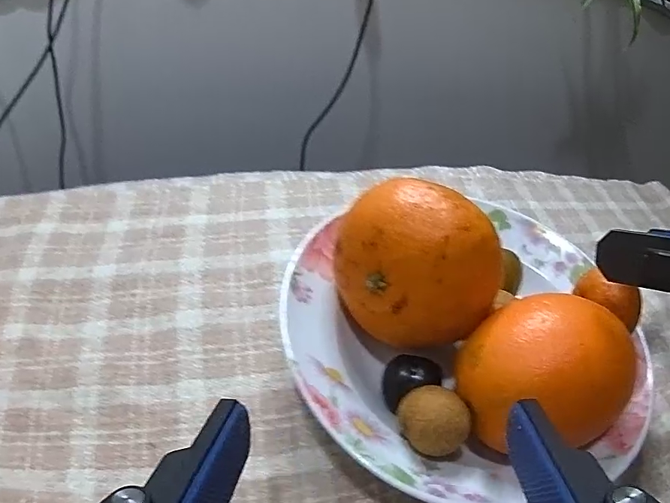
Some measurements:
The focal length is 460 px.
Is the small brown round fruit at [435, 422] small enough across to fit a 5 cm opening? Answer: Yes.
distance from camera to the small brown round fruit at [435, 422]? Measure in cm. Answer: ~15 cm.
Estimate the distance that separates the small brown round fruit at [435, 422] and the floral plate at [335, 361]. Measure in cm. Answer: ~5 cm.
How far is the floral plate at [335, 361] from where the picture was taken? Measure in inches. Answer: ~7 in.
